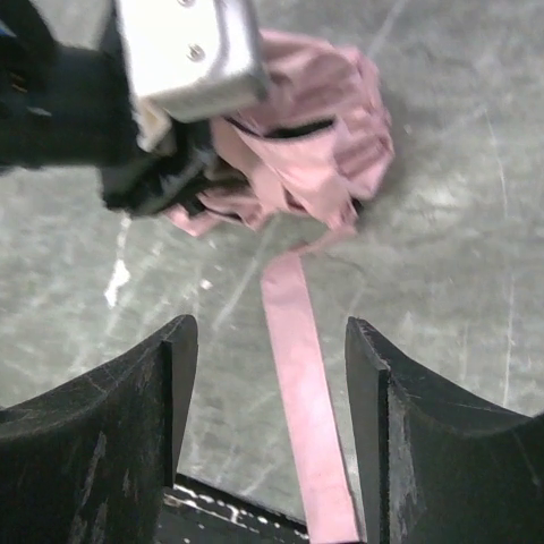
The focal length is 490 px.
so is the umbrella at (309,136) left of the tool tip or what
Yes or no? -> No.
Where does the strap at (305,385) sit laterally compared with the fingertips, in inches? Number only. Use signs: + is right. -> 0.6
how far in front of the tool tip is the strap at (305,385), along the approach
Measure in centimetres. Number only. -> 6.4
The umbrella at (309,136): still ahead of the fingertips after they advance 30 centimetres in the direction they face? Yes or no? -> No.
